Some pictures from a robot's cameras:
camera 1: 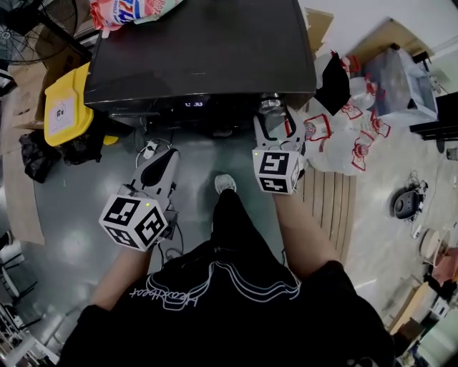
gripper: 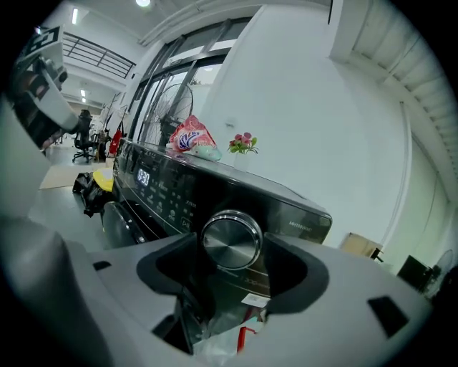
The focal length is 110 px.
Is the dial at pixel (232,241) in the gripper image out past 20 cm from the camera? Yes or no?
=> No.
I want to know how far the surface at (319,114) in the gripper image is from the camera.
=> Approx. 64.1 cm.
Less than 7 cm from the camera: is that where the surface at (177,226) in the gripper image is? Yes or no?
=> No.
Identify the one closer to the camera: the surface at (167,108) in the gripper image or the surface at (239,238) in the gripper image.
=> The surface at (239,238) in the gripper image.
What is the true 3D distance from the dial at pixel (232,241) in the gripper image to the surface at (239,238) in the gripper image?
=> Approx. 0.8 cm.
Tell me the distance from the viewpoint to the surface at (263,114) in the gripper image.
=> Approx. 81.1 cm.
